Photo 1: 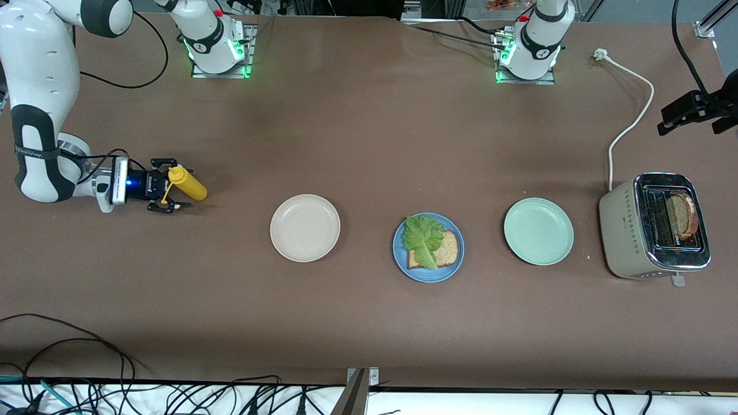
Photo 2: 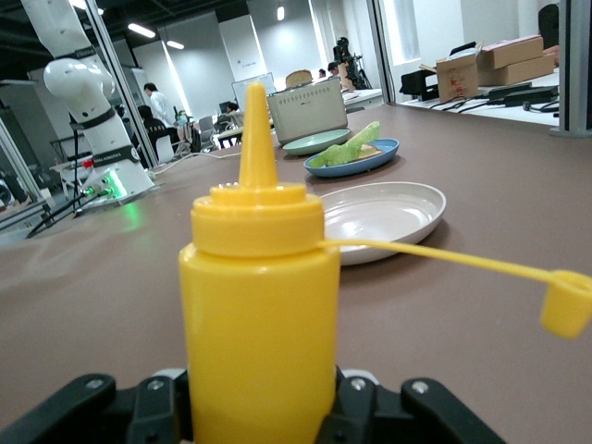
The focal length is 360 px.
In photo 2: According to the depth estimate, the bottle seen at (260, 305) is 0.089 meters from the camera.
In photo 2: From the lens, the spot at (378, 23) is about 1.499 meters away.
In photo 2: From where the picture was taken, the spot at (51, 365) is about 0.329 meters away.
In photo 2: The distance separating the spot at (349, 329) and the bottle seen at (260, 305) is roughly 0.199 meters.
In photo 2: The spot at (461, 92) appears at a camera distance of 1.292 meters.
